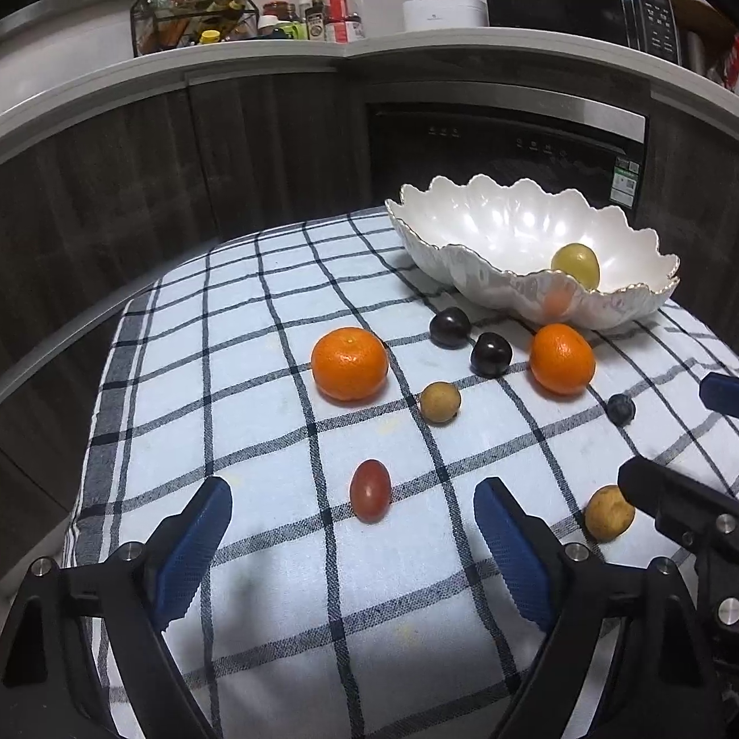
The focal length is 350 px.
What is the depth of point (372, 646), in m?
0.11
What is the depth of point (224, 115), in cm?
45.5
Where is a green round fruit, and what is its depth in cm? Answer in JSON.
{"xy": [575, 260], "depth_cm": 23.2}
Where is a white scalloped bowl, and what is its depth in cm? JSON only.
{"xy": [484, 237], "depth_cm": 35.5}
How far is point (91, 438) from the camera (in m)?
0.19
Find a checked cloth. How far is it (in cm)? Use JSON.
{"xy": [322, 625], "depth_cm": 11.7}
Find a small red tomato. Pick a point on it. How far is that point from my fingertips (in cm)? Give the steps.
Where the fingertips would meet: at (349, 477), depth ~ 13.1 cm
Small red tomato: at (370, 488), depth ~ 15.0 cm
Ahead = object depth - fingertip depth = 15.0 - 13.1 = 1.9 cm
Right of the fingertips ~ 0.9 cm
Down from the fingertips ~ 1.0 cm
Distance = sqrt(ahead**2 + right**2 + down**2) = sqrt(1.9**2 + 0.9**2 + 1.0**2) = 2.3 cm
